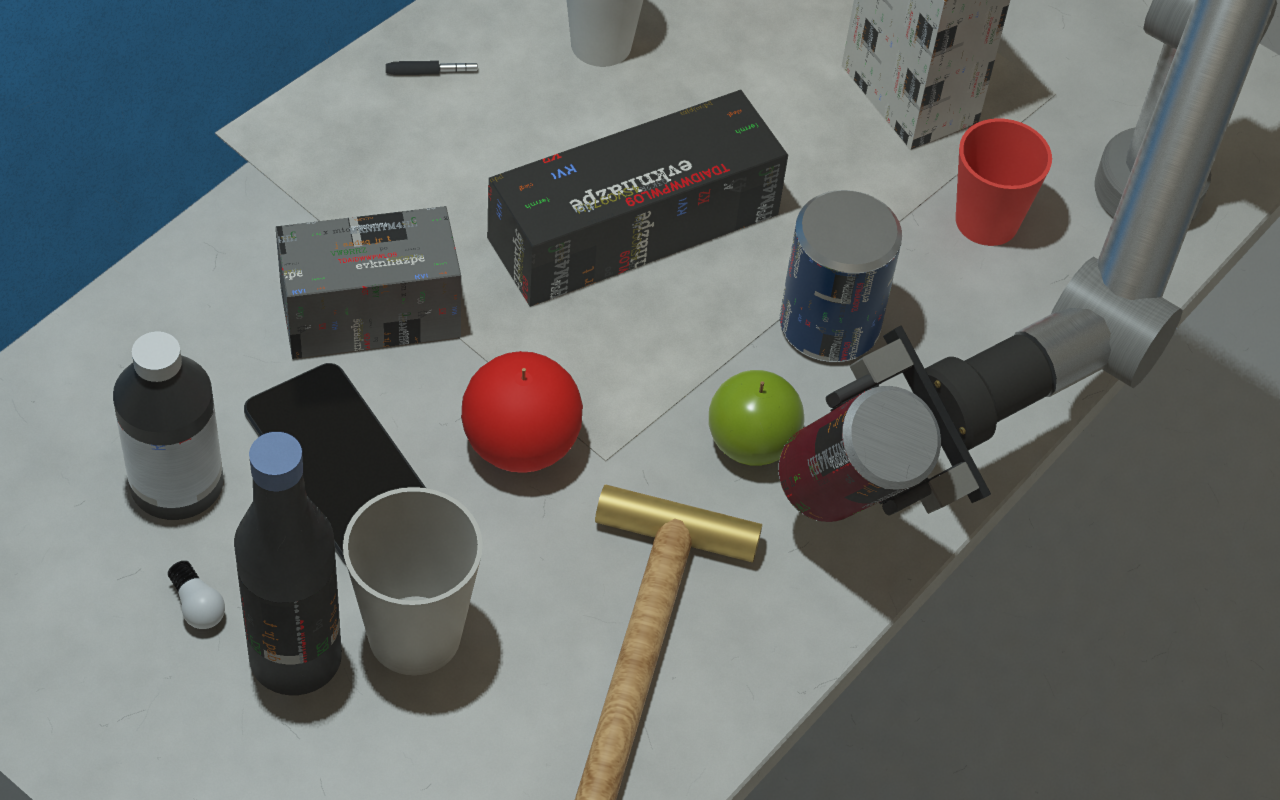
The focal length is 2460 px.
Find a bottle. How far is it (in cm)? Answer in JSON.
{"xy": [287, 574], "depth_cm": 146.9}
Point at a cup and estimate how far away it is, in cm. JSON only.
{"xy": [998, 178], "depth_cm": 185.0}
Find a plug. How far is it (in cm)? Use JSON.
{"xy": [426, 67], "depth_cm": 189.6}
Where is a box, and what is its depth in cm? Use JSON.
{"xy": [369, 281], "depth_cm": 169.1}
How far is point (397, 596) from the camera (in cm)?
162.2
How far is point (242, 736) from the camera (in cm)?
156.4
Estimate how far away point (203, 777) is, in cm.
154.5
